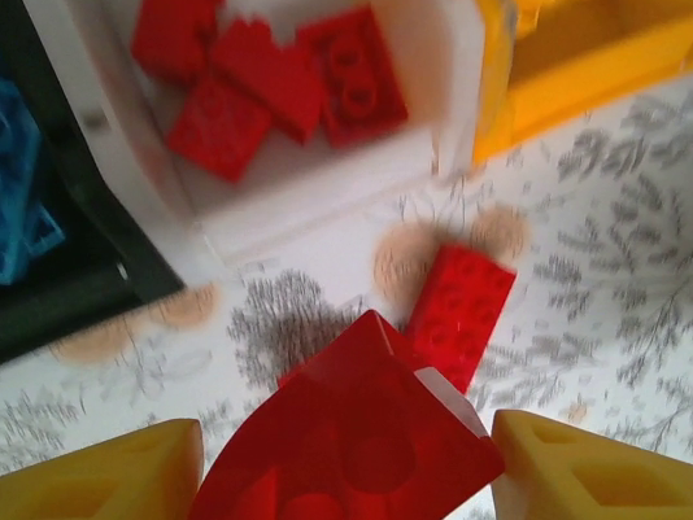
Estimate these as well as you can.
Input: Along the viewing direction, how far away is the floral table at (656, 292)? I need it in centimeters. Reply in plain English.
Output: The z-distance from the camera to the floral table at (656, 292) is 25.6 centimeters.
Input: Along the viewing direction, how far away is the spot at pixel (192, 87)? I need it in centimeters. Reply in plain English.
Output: The z-distance from the camera to the spot at pixel (192, 87) is 20.0 centimeters.
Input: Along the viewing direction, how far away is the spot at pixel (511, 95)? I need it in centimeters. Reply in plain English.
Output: The z-distance from the camera to the spot at pixel (511, 95) is 18.8 centimeters.
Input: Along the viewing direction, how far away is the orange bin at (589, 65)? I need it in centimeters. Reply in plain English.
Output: The z-distance from the camera to the orange bin at (589, 65) is 19.4 centimeters.
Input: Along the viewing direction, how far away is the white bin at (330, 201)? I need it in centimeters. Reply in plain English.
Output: The z-distance from the camera to the white bin at (330, 201) is 18.8 centimeters.
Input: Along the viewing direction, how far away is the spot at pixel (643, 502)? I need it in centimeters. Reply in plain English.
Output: The z-distance from the camera to the spot at pixel (643, 502) is 7.1 centimeters.
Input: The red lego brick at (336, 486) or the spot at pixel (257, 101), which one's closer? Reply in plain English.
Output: Of the spot at pixel (257, 101) and the red lego brick at (336, 486), the lower depth value goes to the red lego brick at (336, 486).
